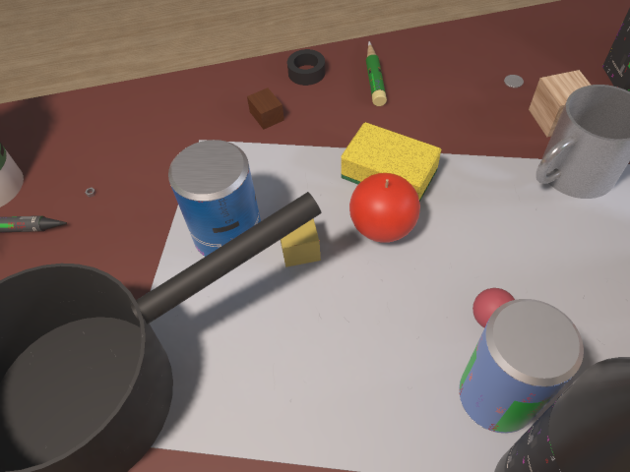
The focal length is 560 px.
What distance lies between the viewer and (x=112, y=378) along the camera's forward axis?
509 mm

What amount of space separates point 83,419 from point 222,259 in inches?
7.66

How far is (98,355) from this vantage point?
0.522 metres

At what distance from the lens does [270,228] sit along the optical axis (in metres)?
0.458

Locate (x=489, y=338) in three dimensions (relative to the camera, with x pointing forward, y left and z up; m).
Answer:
(0.391, -0.122, -0.072)

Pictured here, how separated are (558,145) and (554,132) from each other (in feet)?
0.162

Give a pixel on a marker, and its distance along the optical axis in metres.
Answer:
(375, 78), 0.708 metres

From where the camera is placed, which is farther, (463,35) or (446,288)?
(463,35)

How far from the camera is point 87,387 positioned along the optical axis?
0.504 metres

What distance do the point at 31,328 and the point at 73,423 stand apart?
0.327 ft

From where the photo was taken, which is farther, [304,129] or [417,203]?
[304,129]

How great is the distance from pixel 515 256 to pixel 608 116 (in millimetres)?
190

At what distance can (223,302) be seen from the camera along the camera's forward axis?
552 millimetres

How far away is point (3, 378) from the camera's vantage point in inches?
20.20

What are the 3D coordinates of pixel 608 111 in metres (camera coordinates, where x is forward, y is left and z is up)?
(0.597, -0.315, 0.133)

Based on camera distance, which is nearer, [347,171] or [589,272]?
[589,272]

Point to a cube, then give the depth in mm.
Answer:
[301,245], 545 mm

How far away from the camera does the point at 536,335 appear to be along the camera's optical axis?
0.388 meters

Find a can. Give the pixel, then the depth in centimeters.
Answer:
(519, 365), 37.7 centimeters

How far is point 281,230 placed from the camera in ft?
1.508
